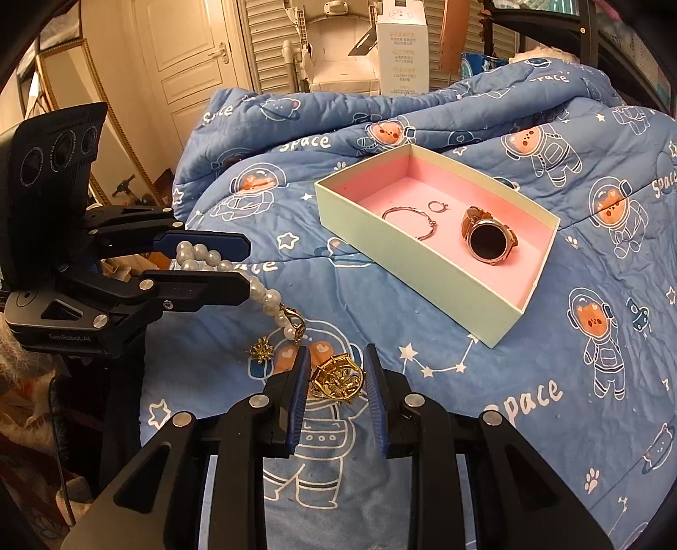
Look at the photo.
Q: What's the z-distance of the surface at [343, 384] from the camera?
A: Estimated at 114 mm.
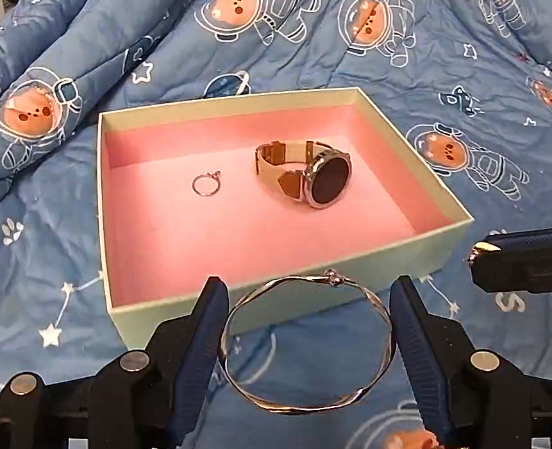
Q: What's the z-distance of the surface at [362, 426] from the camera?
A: Estimated at 172 mm.
